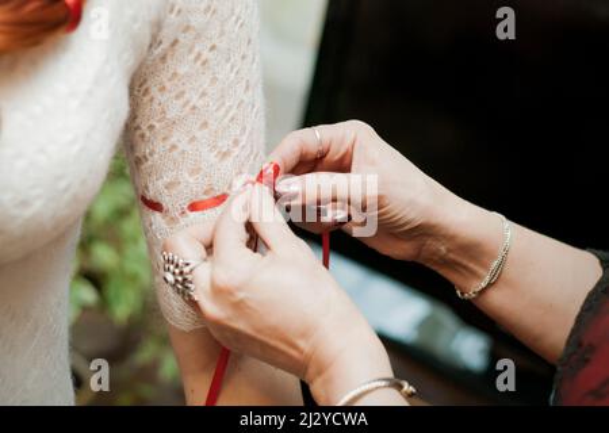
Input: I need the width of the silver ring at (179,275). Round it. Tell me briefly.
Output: The silver ring at (179,275): about 3 cm.
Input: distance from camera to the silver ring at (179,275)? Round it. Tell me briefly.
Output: Looks like 68 cm.
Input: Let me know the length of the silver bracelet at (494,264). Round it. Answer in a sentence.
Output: I'd put the silver bracelet at (494,264) at 6 cm.
